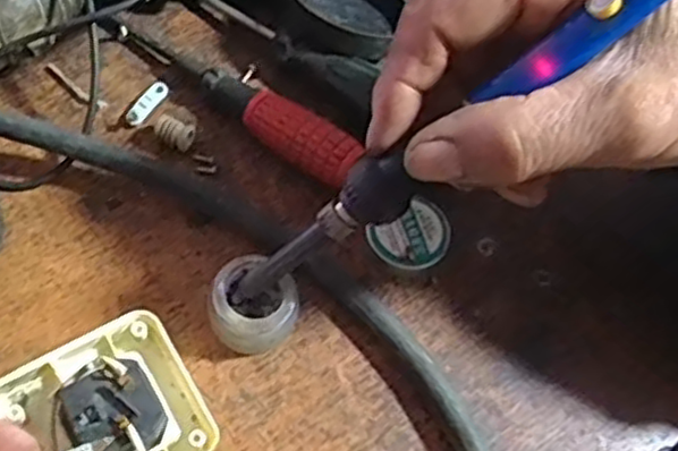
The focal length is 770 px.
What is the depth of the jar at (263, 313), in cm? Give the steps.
Edge pixels: (254, 253), (254, 355)
Real size ≈ 3.9 cm
Size in pixels = 355 - 253 = 102 px
Depth = focal length · real size / size in pixels = 770 · 3.9 / 102 = 29.4 cm
